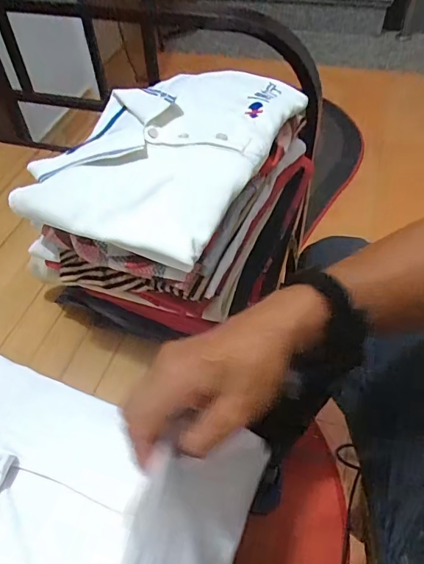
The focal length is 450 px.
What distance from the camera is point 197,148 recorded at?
464 mm

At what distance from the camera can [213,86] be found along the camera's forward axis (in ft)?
1.790

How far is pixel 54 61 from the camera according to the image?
4.739 feet

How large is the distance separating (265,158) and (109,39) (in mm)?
1096

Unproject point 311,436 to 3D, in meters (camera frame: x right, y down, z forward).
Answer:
(0.185, 0.286, 0.842)

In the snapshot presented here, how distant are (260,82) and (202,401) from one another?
15.54 inches

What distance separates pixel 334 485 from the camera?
32.46 inches

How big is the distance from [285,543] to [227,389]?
629 mm

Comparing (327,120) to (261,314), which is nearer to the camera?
(261,314)

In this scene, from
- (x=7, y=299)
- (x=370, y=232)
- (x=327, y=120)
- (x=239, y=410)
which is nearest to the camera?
(x=239, y=410)

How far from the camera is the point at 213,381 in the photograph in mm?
300

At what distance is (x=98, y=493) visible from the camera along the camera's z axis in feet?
1.502

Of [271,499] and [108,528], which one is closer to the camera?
[108,528]

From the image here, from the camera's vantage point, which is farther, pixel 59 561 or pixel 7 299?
pixel 7 299

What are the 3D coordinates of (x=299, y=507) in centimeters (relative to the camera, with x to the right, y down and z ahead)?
(15.7, 40.4, 81.4)

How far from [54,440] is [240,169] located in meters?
0.350

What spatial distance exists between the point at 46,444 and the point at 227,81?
47.0 cm

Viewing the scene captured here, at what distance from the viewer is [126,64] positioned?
4.521 ft

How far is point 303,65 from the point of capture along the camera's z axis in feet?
2.014

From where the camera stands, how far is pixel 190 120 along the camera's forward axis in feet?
1.638

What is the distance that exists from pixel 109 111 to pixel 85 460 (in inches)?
16.50

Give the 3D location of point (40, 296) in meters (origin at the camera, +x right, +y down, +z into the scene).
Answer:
(-0.241, 0.021, 0.639)

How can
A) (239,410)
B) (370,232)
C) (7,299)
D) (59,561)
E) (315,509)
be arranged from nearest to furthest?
1. (239,410)
2. (59,561)
3. (7,299)
4. (315,509)
5. (370,232)
